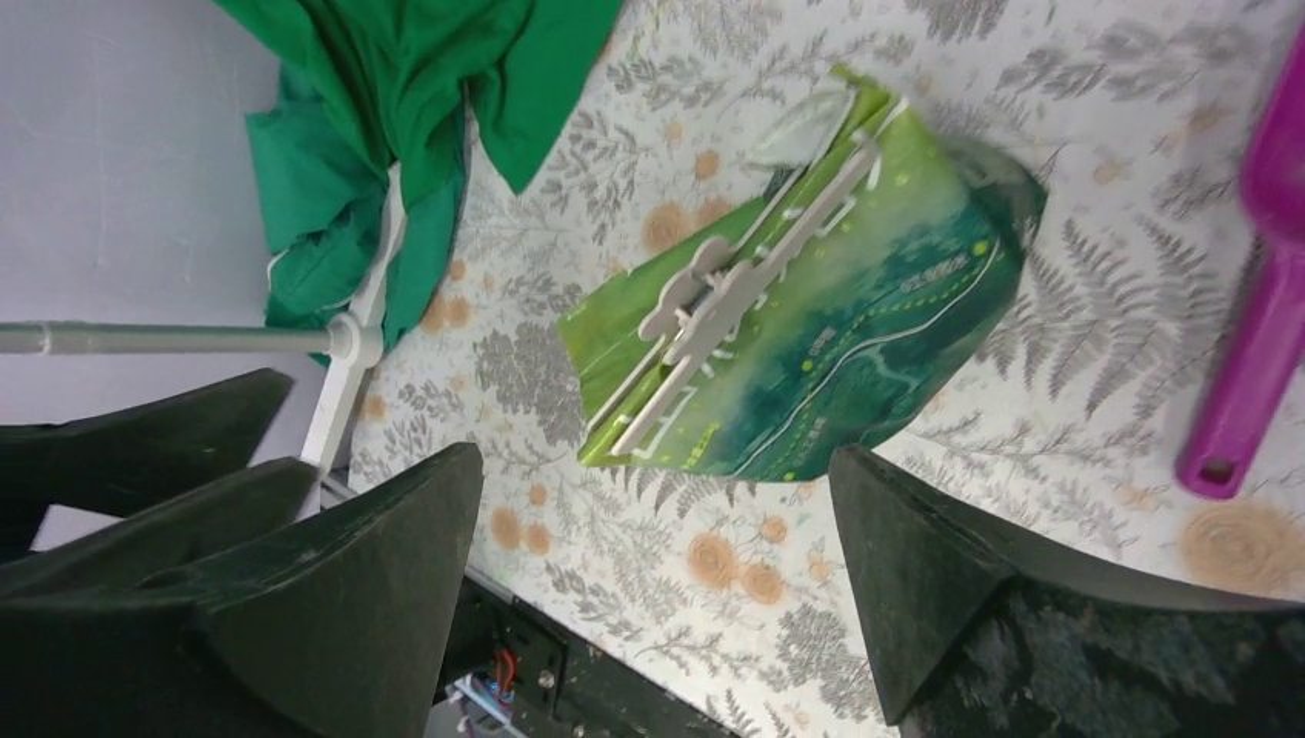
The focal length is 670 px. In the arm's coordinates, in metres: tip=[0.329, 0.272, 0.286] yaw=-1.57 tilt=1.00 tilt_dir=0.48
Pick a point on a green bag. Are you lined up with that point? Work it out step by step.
Green bag: pixel (857, 331)
Going straight down, the gripper lands at: (906, 402)
Gap right in the image ≈ -0.011 m
Gap up in the image ≈ 0.032 m
Image right, in the arm's axes = (cos(yaw), sin(yaw)) = (cos(-1.57), sin(-1.57)) = (0.001, -1.000)
Image up, in the arm's axes = (-sin(yaw), cos(yaw)) = (1.000, 0.001)
Move = gap right × image right + gap up × image up = -0.011 × (0.001, -1.000) + 0.032 × (1.000, 0.001) = (0.032, 0.011) m
Goal = tip + move = (0.329, 0.272) + (0.032, 0.011) = (0.361, 0.283) m
Length of the move = √(0.032² + 0.011²) = 0.034 m
Lined up (within 0.02 m)? 0.034 ≥ 0.02, so no
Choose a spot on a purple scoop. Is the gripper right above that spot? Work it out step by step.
Purple scoop: pixel (1262, 360)
Going straight down, the gripper lands at: (906, 402)
Gap right in the image ≈ 0.130 m
Gap up in the image ≈ 0.019 m
Image right, in the arm's axes = (cos(yaw), sin(yaw)) = (cos(-1.57), sin(-1.57)) = (0.001, -1.000)
Image up, in the arm's axes = (-sin(yaw), cos(yaw)) = (1.000, 0.001)
Move = gap right × image right + gap up × image up = 0.130 × (0.001, -1.000) + 0.019 × (1.000, 0.001) = (0.019, -0.130) m
Goal = tip + move = (0.329, 0.272) + (0.019, -0.130) = (0.348, 0.142) m
Length of the move = √(0.019² + (-0.130)²) = 0.131 m
Lined up (within 0.02 m)? 0.131 ≥ 0.02, so no
